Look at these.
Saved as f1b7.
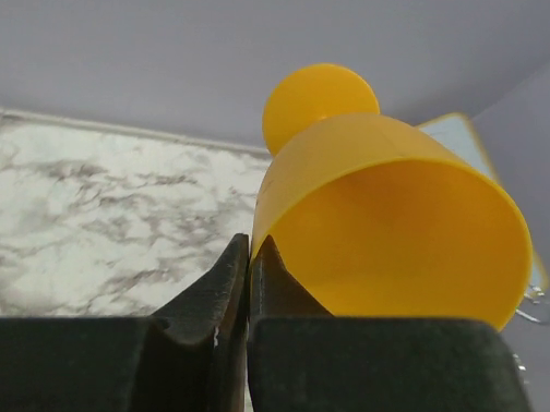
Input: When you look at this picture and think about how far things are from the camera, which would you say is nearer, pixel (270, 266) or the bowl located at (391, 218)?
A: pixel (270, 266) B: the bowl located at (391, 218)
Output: A
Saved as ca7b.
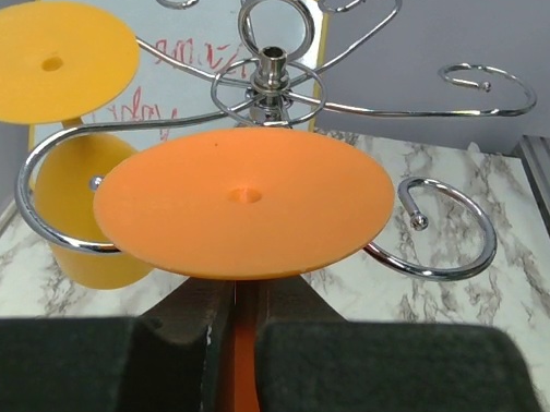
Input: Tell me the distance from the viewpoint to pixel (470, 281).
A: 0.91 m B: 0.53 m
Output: B
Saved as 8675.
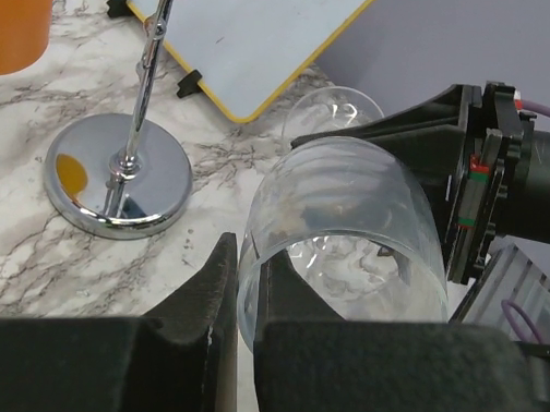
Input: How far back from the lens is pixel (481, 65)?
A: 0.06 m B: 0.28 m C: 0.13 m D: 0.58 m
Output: D
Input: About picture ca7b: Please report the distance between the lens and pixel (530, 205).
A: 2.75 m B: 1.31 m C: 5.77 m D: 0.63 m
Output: D
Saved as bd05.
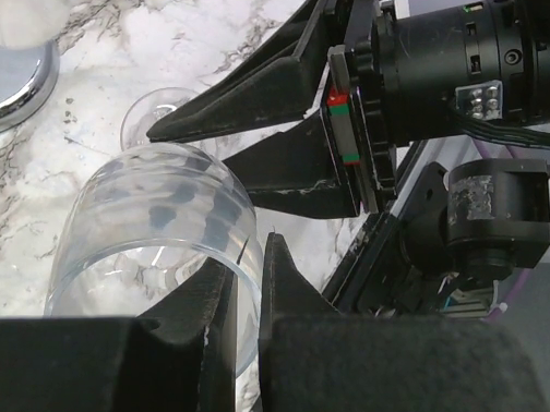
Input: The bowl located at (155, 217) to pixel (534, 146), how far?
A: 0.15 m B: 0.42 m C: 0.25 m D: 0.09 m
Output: A
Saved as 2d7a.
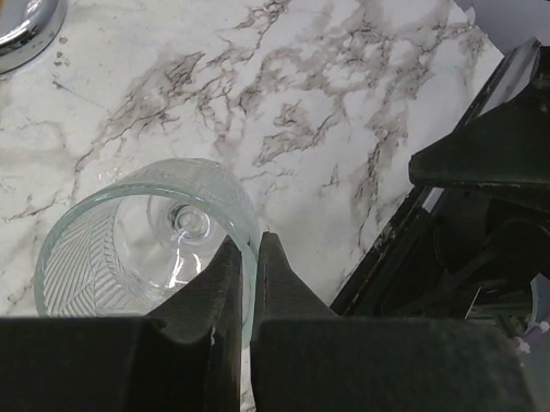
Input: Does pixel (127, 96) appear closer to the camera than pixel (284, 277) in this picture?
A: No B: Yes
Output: A
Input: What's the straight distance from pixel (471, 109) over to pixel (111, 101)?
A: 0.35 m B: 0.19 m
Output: A
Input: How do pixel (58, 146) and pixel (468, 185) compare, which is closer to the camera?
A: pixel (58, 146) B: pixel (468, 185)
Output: B
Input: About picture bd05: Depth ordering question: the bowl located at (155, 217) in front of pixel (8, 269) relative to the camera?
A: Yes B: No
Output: A
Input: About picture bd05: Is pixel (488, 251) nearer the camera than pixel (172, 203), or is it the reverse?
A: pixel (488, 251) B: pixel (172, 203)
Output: B
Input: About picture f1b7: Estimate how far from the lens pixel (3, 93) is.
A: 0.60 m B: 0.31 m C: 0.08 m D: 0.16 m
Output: A
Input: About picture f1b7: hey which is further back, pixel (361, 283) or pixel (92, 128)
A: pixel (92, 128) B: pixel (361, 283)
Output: A
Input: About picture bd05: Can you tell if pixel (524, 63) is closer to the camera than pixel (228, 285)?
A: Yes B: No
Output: B
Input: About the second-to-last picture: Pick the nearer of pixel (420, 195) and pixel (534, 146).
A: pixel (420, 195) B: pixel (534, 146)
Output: B
